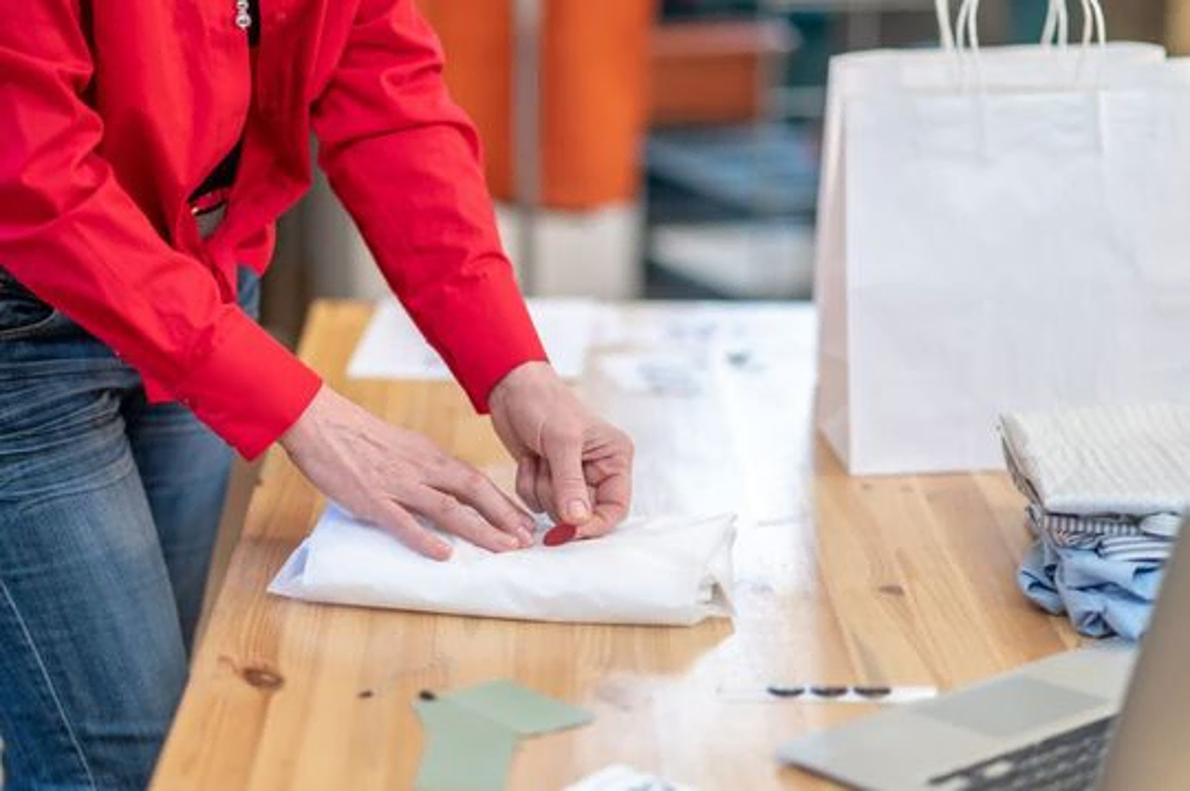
depth of the red jacket cuff at x=247, y=386 (metres): 2.18
spatial distance the white folded garment at x=529, y=573 to the green paper card at x=518, y=708 (metres): 0.16
3D distance between the folded grey garment at x=1102, y=536 and the red jacket cuff at x=247, y=386 (metres): 0.60
depth at pixel x=307, y=648 (metres): 2.06
distance from pixel x=1188, y=210 to pixel x=1019, y=131 (metres): 0.14
pixel x=106, y=298 → pixel x=307, y=648 length (metres): 0.29
the green paper card at x=518, y=708 depth (metres): 1.97
